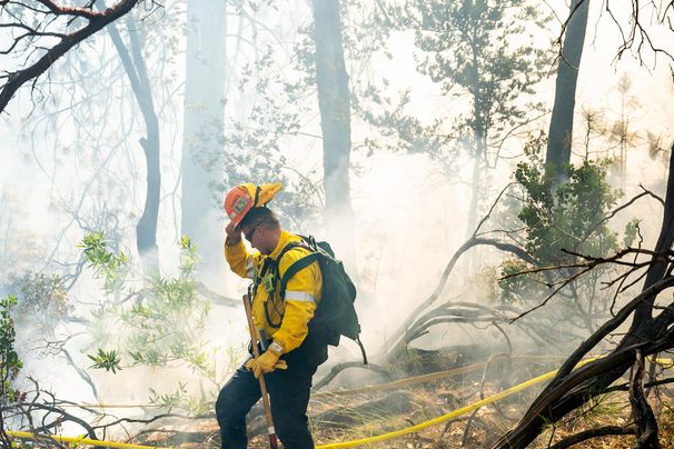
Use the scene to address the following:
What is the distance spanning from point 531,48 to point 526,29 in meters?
1.00

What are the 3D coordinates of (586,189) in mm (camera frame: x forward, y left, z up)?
(7191, -2554, 344)

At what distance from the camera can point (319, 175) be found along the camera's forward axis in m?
25.1

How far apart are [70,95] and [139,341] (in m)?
22.3

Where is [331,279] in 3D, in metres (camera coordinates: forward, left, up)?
(4.60, 0.04, -0.38)

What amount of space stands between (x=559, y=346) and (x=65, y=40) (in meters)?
6.46

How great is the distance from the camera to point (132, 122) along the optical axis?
27964mm

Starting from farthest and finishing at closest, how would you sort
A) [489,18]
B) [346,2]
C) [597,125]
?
[346,2] > [489,18] > [597,125]

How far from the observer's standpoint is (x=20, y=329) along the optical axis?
1558 cm

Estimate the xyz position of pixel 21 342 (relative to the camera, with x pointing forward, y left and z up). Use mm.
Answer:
(17403, 8688, -3251)

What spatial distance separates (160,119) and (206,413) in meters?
26.2

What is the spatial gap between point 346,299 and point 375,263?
1347 centimetres

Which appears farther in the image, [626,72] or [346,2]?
[346,2]

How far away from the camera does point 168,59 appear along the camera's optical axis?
2582 cm

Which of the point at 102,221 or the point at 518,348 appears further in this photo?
the point at 102,221

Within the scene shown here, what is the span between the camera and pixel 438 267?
15.9 meters

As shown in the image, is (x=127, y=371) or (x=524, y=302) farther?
(x=127, y=371)

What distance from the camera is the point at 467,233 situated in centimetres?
2315

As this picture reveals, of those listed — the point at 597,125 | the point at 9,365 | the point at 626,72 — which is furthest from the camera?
the point at 626,72

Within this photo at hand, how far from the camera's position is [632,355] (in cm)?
296

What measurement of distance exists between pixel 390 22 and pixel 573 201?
1077cm

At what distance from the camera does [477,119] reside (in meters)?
13.4

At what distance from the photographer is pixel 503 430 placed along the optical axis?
5.50m
